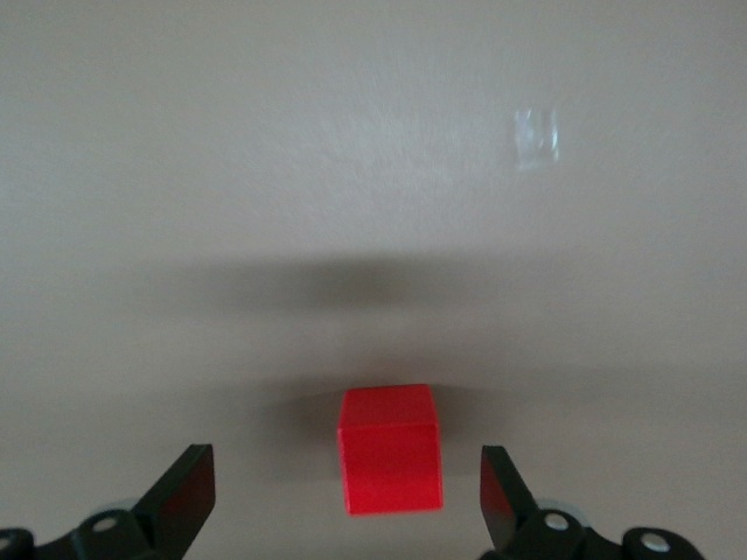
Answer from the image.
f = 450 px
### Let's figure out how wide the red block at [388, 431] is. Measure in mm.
48 millimetres

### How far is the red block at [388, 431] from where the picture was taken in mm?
216 millimetres

